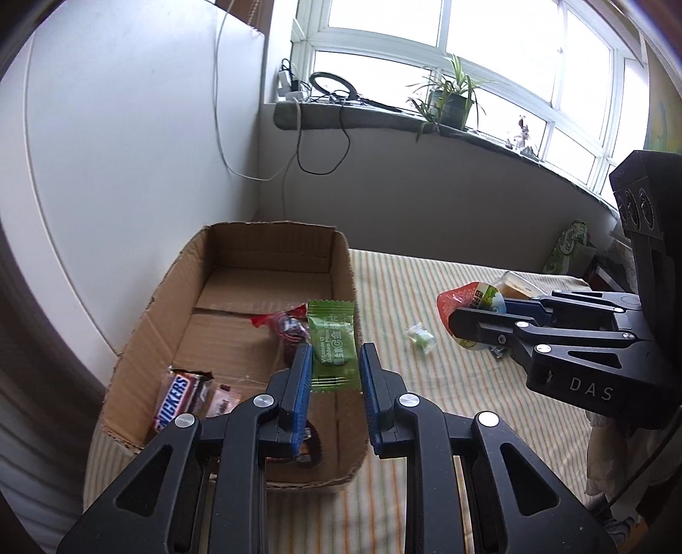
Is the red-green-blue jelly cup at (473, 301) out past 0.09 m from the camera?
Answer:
yes
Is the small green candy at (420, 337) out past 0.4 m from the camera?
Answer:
no
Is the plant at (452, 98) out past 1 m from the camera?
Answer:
no
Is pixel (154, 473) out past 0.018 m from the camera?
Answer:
yes
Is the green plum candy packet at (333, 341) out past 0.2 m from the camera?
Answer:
no
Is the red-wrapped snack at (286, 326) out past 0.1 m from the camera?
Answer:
yes
